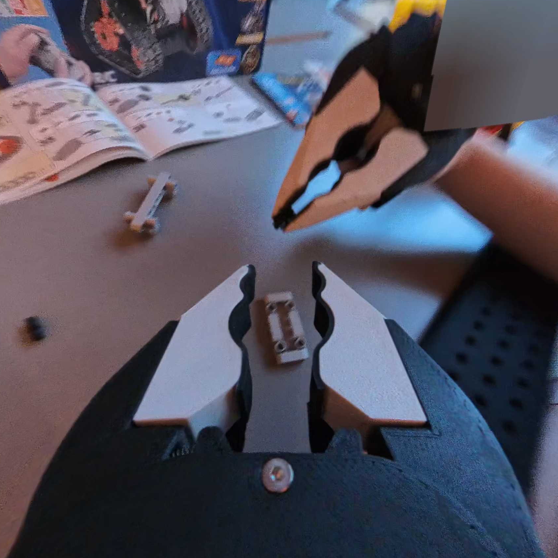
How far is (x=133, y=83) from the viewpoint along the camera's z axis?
0.33 metres

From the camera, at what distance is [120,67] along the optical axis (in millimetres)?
314

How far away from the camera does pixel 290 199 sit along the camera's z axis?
16.3 cm

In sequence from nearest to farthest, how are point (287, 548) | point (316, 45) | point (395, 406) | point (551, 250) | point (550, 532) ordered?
point (287, 548), point (395, 406), point (550, 532), point (551, 250), point (316, 45)

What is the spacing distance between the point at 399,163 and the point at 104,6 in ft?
1.06

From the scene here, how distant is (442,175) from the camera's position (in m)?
0.28

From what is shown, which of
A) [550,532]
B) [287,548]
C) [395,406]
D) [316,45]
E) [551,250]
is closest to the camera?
[287,548]

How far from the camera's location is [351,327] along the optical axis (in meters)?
0.09

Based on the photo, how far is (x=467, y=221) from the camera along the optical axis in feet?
1.14

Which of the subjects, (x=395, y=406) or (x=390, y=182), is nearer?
(x=395, y=406)

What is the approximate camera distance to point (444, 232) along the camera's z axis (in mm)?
322

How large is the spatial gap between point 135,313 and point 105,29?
29.9cm

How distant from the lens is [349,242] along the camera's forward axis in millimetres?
278

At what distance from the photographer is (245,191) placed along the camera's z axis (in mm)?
285

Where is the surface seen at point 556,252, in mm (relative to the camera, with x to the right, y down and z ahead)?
(283, -27, 264)

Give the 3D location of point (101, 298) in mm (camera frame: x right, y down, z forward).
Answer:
(-127, 14, 193)

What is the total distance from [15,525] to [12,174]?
0.814 feet

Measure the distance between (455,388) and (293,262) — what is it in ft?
0.62

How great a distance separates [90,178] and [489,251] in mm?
422

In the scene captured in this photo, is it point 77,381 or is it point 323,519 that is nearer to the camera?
point 323,519

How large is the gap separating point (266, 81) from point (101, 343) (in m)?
0.42

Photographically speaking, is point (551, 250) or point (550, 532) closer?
point (550, 532)

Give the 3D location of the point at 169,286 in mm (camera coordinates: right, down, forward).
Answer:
(-85, 6, 209)
